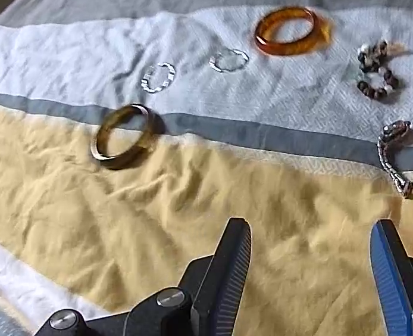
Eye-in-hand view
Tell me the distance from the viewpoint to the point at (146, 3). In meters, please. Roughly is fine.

around 0.55 m

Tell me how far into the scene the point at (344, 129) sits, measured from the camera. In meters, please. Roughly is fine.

around 0.28 m

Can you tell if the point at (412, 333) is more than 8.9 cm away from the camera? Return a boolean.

false

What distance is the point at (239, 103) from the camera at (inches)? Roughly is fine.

around 13 in

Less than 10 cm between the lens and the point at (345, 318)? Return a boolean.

false

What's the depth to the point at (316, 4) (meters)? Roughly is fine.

around 0.38 m

